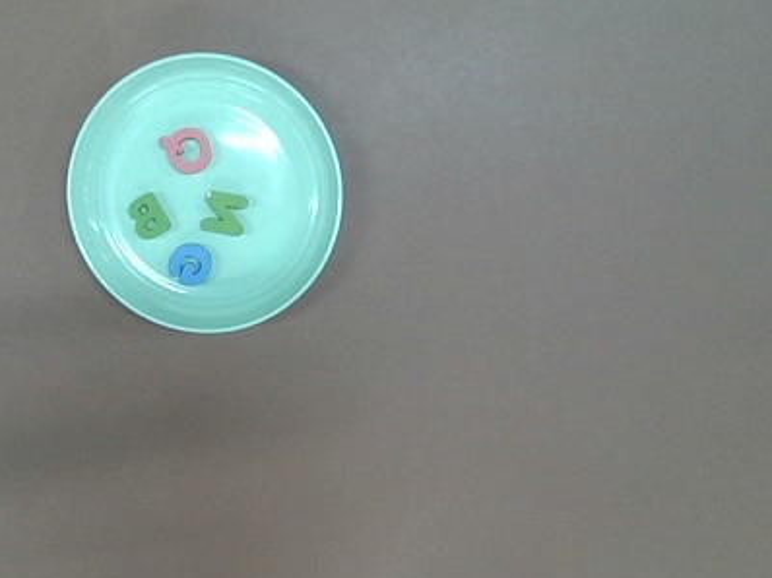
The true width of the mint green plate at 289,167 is 8 inches.
